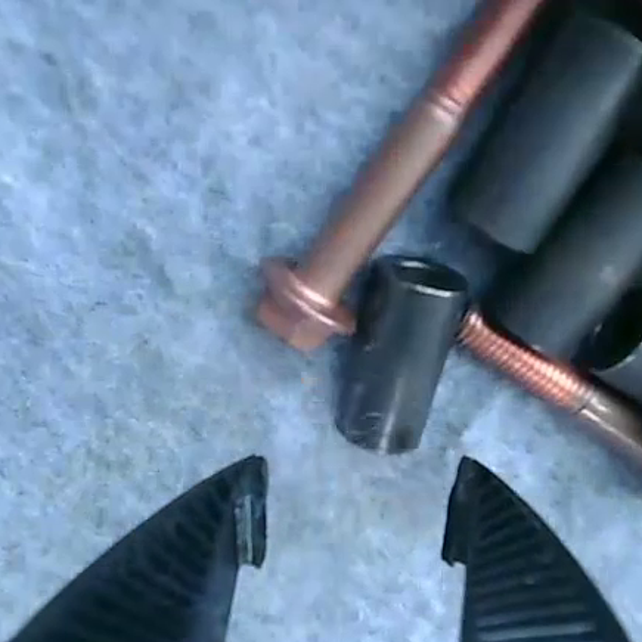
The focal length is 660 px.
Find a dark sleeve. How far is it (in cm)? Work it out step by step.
Pixel: (402, 354)
Edges: (370, 448), (427, 259)
Span in the image = sqrt((427 - 370)^2 + (448 - 259)^2) = 197 px
Physical span ≈ 3.7 cm
Depth = focal length * physical span / span in the image = 660 * 3.7 / 197 = 12.4 cm
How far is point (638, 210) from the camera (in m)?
0.11
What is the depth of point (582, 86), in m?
0.10
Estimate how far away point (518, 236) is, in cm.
11.1
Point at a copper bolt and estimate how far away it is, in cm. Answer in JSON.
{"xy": [412, 170], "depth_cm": 11.2}
